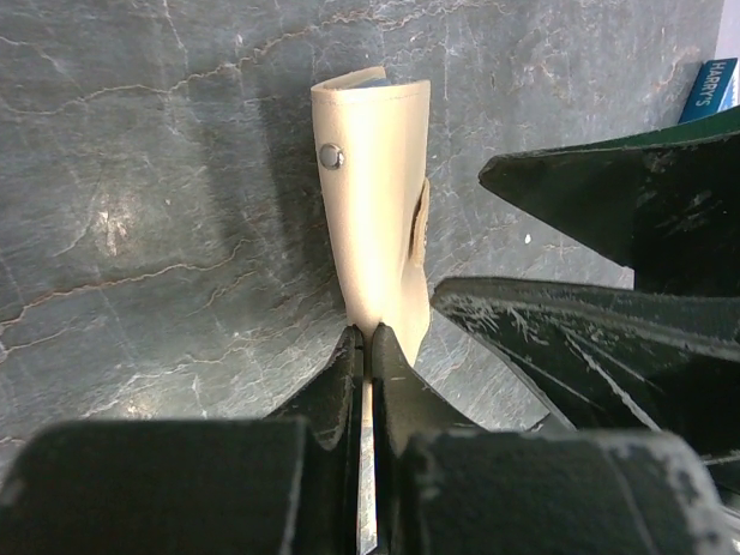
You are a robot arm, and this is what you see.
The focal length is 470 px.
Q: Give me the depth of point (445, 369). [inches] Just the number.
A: 10.2
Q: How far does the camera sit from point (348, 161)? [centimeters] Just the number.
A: 11.9
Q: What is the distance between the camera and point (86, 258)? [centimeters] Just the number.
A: 12.5
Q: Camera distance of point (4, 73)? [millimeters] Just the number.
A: 107
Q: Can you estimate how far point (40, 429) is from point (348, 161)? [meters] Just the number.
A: 0.108
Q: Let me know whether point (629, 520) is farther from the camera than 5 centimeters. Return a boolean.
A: false
